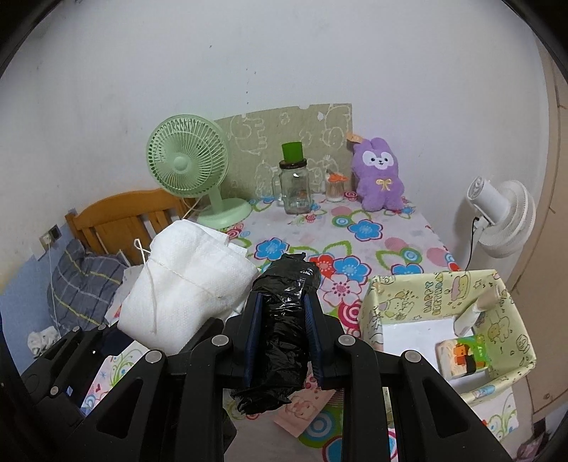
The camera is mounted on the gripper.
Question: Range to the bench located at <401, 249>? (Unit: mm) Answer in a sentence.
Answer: Along the camera's viewing axis, the bench located at <401, 249> is 411 millimetres out.

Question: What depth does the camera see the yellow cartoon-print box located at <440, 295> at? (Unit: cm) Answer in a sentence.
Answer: The distance between the lens and the yellow cartoon-print box located at <440, 295> is 22.2 centimetres.

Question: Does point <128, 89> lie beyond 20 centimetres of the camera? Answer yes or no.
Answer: Yes

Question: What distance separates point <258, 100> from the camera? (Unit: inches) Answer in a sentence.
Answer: The distance from the camera to point <258, 100> is 21.5 inches.

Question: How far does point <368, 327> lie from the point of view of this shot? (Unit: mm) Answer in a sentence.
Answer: The distance between the lens and point <368, 327> is 203 millimetres.

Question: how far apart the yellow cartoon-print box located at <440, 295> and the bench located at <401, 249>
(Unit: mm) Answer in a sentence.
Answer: The distance from the yellow cartoon-print box located at <440, 295> to the bench located at <401, 249> is 202 millimetres.

